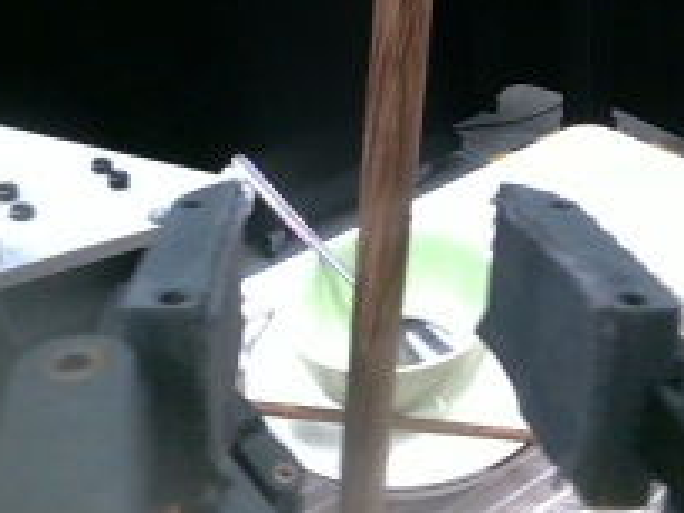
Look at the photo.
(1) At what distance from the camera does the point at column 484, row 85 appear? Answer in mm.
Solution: Maybe 1768 mm.
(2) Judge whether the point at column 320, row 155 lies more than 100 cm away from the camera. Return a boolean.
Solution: True
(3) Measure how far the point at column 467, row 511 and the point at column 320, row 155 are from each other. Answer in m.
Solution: 1.203 m or so.
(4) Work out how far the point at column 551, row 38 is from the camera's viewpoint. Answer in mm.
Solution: Close to 1664 mm.
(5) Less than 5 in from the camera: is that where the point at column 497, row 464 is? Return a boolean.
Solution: False
